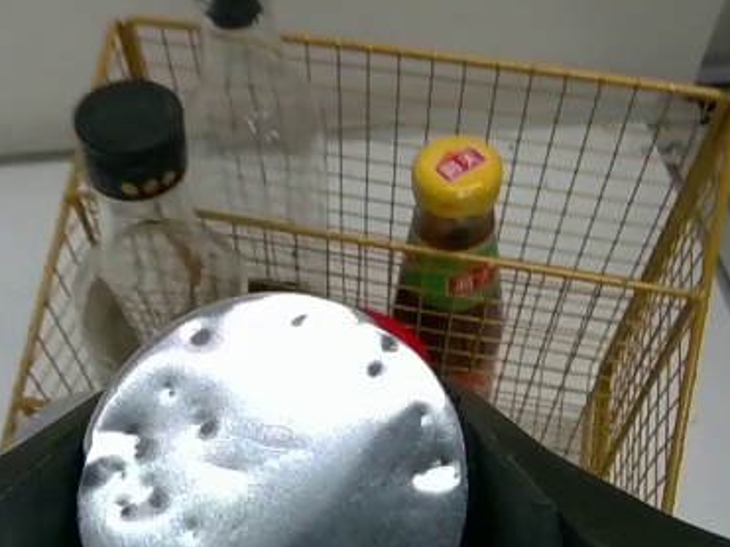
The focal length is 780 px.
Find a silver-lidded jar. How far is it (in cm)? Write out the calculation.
Position in the image: (274, 492)
Endpoints: (79, 498), (467, 498)
Apparent size = 467 - 79 = 388 px
Real size ≈ 5.3 cm
Depth = focal length * real size / apparent size = 780 * 5.3 / 388 = 10.7 cm
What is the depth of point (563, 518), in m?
0.08
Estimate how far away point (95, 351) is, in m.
0.28
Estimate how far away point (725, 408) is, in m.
0.47
